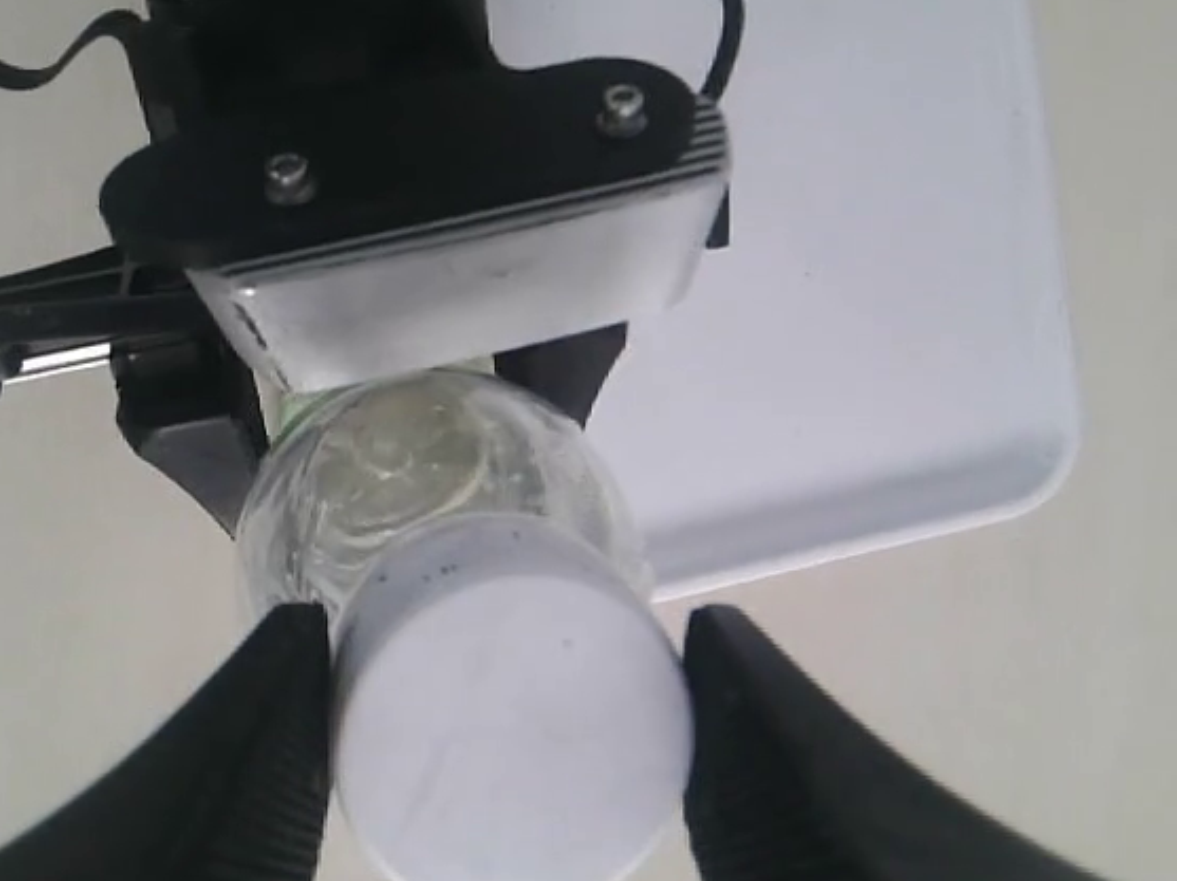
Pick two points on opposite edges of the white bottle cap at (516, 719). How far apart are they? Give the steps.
Physical size ≈ 3.7 cm
Edges: (334, 719), (689, 719)
Size in pixels = 689 − 334 = 355 px
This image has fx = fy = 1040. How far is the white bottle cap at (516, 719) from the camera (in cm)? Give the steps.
Depth = focal length × physical size / size in pixels = 1040 × 3.7 / 355 = 10.8 cm
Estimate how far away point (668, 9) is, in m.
0.34
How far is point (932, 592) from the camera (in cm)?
38.1
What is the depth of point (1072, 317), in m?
0.39
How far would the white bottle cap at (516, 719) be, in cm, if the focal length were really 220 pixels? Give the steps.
Depth = focal length × physical size / size in pixels = 220 × 3.7 / 355 = 2.3 cm
